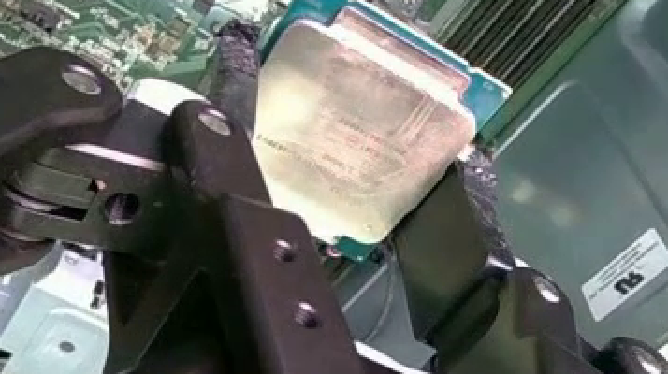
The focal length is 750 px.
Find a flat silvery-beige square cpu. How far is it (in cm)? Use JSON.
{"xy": [345, 109], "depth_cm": 14.0}
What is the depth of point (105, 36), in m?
0.30
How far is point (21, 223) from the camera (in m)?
0.10
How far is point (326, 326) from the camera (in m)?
0.08
